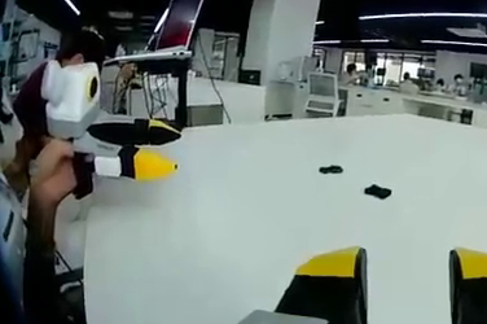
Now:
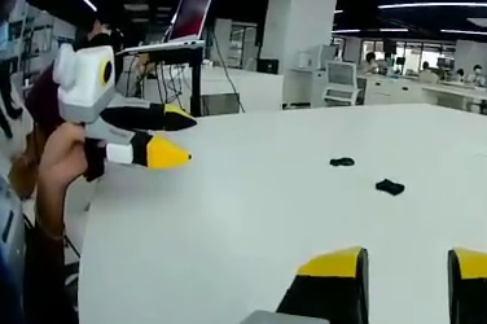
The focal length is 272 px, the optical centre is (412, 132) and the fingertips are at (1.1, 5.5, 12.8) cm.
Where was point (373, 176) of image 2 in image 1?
[361, 182]
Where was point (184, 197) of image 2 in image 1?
[173, 207]
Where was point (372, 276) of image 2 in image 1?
[369, 276]
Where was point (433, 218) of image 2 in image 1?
[423, 220]
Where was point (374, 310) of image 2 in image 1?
[372, 310]
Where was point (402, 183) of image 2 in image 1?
[389, 188]
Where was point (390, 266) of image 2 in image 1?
[384, 263]
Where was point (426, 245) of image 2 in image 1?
[419, 247]
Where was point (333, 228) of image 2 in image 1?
[323, 232]
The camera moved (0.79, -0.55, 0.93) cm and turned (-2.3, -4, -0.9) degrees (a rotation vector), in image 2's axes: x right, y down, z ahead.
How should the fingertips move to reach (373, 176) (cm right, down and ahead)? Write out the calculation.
Same point in image 1: (361, 182)
Lens distortion: small
Corrected for the turn = (361, 182) rotated by (2.3, 4, 0.9) degrees = (380, 170)
Shift in x = 380 − 373 = 7 px, too small to triangulate
Depth ≈ 34.7 cm
Right of the camera ≈ -5.0 cm
Down from the camera ≈ 5.8 cm
From the fingertips = (right, down, depth) − fingertips = (-5.0, 5.8, 34.7) − (1.1, 5.5, 12.8) = (-6.1, 0.3, 21.9) cm
Between the fingers? no
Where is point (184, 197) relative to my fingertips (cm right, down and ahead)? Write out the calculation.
Same point in image 1: (173, 207)
Lens distortion: too large to triangulate
Depth ≈ 20.9 cm
Right of the camera ≈ -24.4 cm
Down from the camera ≈ 7.0 cm
From the fingertips = (right, down, depth) − fingertips = (-24.4, 7.0, 20.9) − (1.1, 5.5, 12.8) = (-25.5, 1.5, 8.1) cm
Between the fingers? no
